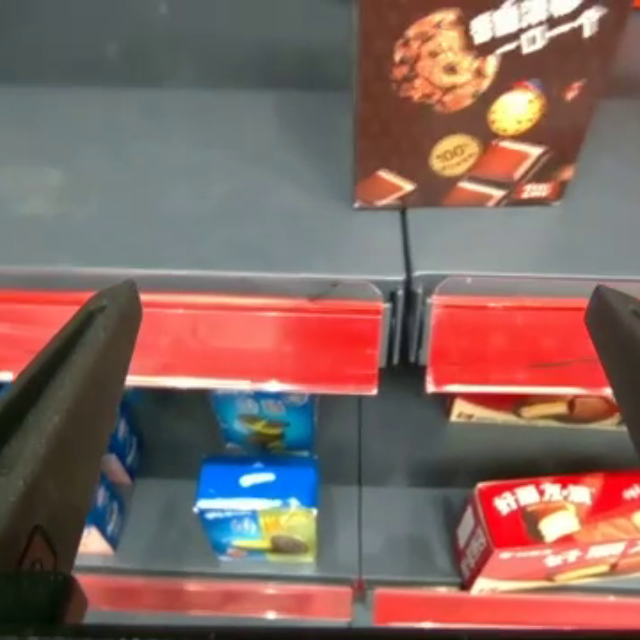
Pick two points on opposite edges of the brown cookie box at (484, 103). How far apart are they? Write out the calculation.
Real span ~ 8.8 cm
Edge pixels: (356, 103), (596, 103)
Span in the image = 596 - 356 = 240 px
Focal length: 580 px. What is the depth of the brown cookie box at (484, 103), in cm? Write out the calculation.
Distance from the camera = focal length * real span / span in the image = 580 * 8.8 / 240 = 21.3 cm
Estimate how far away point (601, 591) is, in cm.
52.0
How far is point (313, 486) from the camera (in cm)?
46.6
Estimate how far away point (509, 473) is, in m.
0.60
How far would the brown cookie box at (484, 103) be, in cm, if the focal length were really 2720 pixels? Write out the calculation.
Distance from the camera = focal length * real span / span in the image = 2720 * 8.8 / 240 = 99.7 cm
